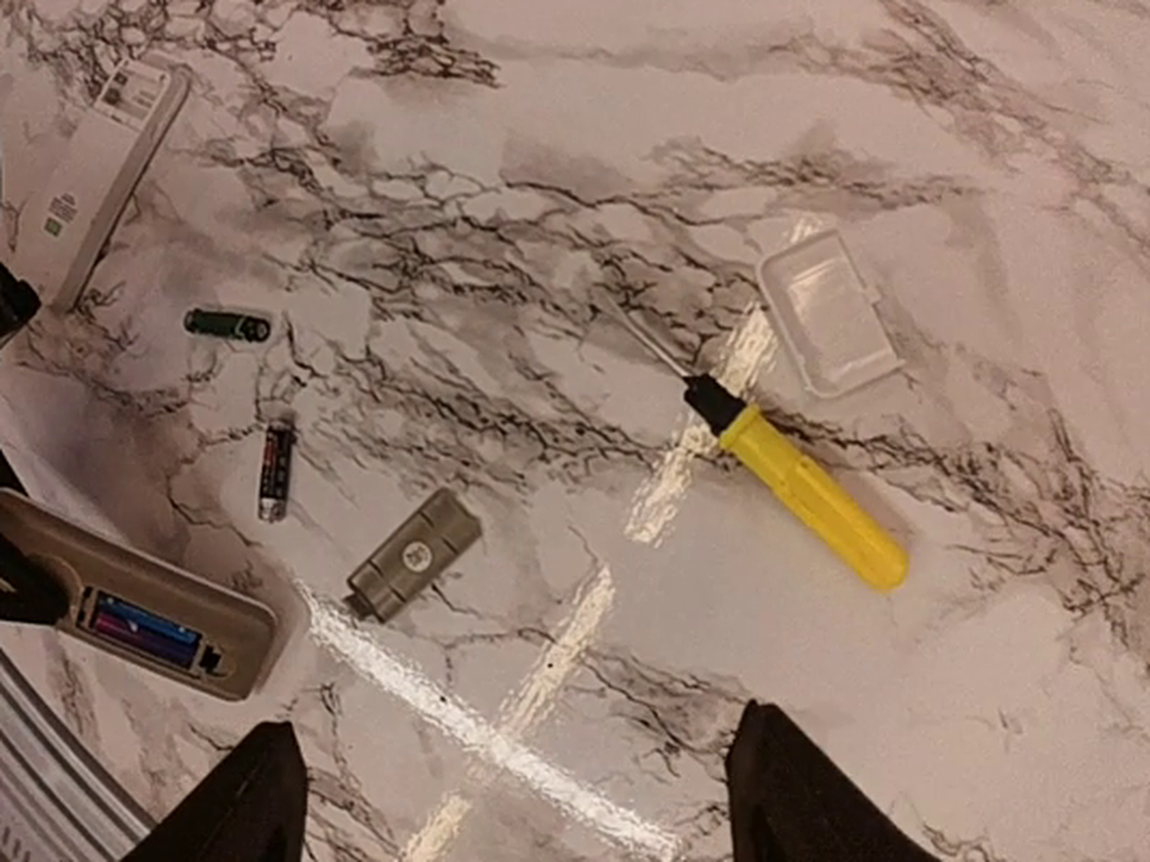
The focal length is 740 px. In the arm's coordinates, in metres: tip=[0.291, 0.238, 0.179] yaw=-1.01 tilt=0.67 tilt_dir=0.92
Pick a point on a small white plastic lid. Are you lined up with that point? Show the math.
Small white plastic lid: at (822, 306)
Going straight down, the gripper lands at: (634, 597)
Error right in the image ≈ 0.071 m
Error up in the image ≈ 0.100 m
Image right, in the arm's axes = (cos(yaw), sin(yaw)) = (cos(-1.01), sin(-1.01)) = (0.532, -0.847)
Image up, in the arm's axes = (-sin(yaw), cos(yaw)) = (0.847, 0.532)
Move = error right × image right + error up × image up = 0.071 × (0.532, -0.847) + 0.100 × (0.847, 0.532) = (0.122, -0.007) m
Target = tip + move = (0.291, 0.238) + (0.122, -0.007) = (0.413, 0.231) m
Length of the move = √(0.122² + (-0.007)²) = 0.122 m
Lined up (within 0.02 m)? 0.122 ≥ 0.02, so no
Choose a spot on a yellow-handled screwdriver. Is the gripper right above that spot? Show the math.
Yellow-handled screwdriver: at (787, 471)
Going straight down, the gripper lands at: (634, 597)
Error right in the image ≈ 0.053 m
Error up in the image ≈ 0.042 m
Image right, in the arm's axes = (cos(yaw), sin(yaw)) = (cos(-1.01), sin(-1.01)) = (0.532, -0.847)
Image up, in the arm's axes = (-sin(yaw), cos(yaw)) = (0.847, 0.532)
Move = error right × image right + error up × image up = 0.053 × (0.532, -0.847) + 0.042 × (0.847, 0.532) = (0.064, -0.023) m
Target = tip + move = (0.291, 0.238) + (0.064, -0.023) = (0.355, 0.215) m
Length of the move = √(0.064² + (-0.023)²) = 0.068 m
Lined up (within 0.02 m)? 0.068 ≥ 0.02, so no
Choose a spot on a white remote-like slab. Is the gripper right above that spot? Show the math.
White remote-like slab: at (72, 216)
Going straight down, the gripper lands at: (634, 597)
Error right in the image ≈ -0.273 m
Error up in the image ≈ 0.174 m
Image right, in the arm's axes = (cos(yaw), sin(yaw)) = (cos(-1.01), sin(-1.01)) = (0.532, -0.847)
Image up, in the arm's axes = (-sin(yaw), cos(yaw)) = (0.847, 0.532)
Move = error right × image right + error up × image up = -0.273 × (0.532, -0.847) + 0.174 × (0.847, 0.532) = (0.002, 0.324) m
Target = tip + move = (0.291, 0.238) + (0.002, 0.324) = (0.293, 0.562) m
Length of the move = √(0.002² + 0.324²) = 0.324 m
Lined up (within 0.02 m)? 0.324 ≥ 0.02, so no
